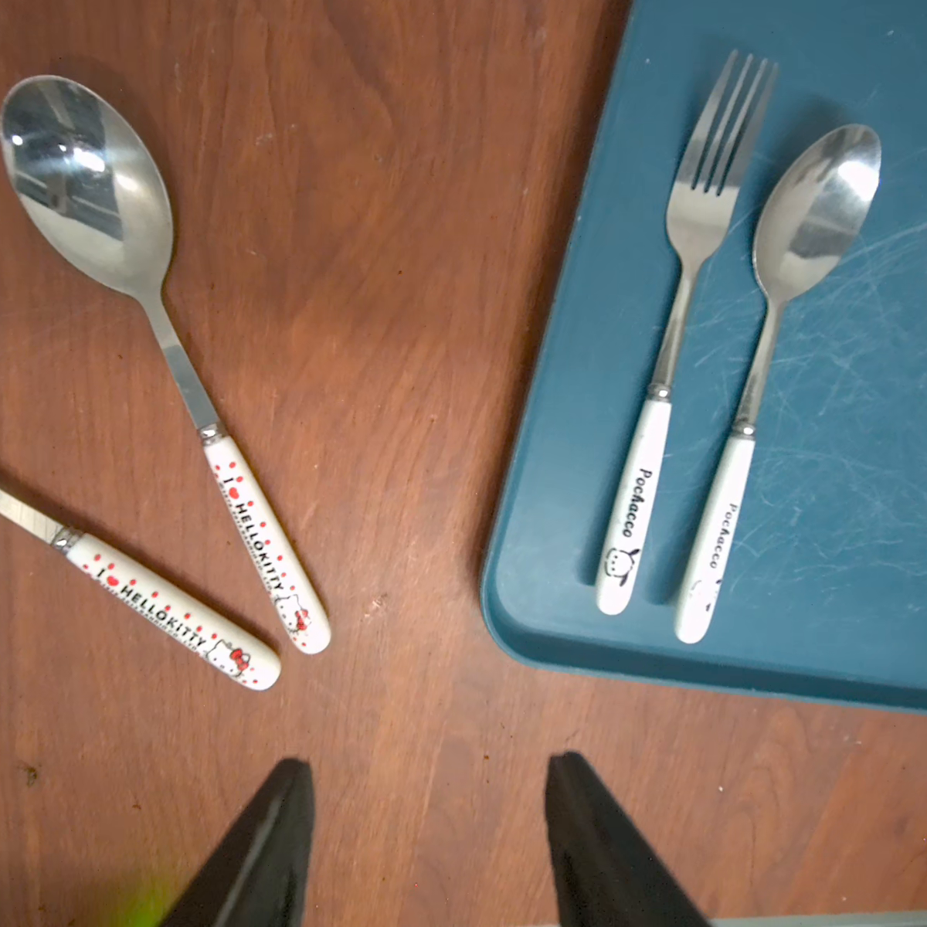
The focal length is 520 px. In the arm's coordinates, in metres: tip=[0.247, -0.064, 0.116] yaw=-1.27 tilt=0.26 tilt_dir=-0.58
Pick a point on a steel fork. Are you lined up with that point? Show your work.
Steel fork: at (716, 156)
Spot straight below the gripper: (381, 526)
Offset right in the image ≈ 0.115 m
Offset up in the image ≈ 0.116 m
Image right, in the arm's axes = (cos(yaw), sin(yaw)) = (cos(-1.27), sin(-1.27)) = (0.296, -0.955)
Image up, in the arm's axes = (-sin(yaw), cos(yaw)) = (0.955, 0.296)
Move = offset right × image right + offset up × image up = 0.115 × (0.296, -0.955) + 0.116 × (0.955, 0.296) = (0.145, -0.075) m
New position = tip + move = (0.247, -0.064) + (0.145, -0.075) = (0.392, -0.139) m
Distance to move = √(0.145² + (-0.075)²) = 0.163 m
Lined up (within 0.02 m)? 0.163 ≥ 0.02, so no
